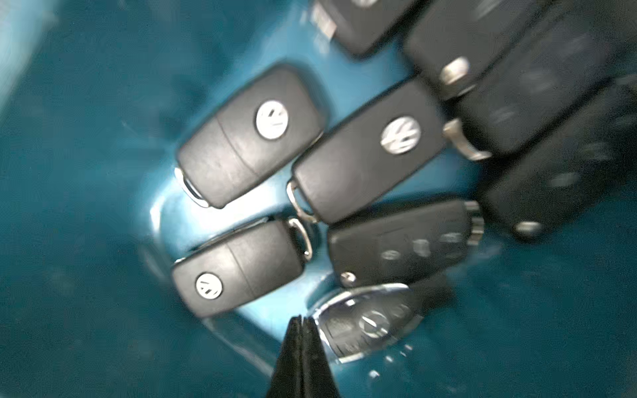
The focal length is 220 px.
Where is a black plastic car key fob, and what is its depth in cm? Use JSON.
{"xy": [399, 246], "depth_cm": 9.1}
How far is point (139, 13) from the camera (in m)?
0.05
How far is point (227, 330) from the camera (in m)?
0.11
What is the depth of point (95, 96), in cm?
5.6
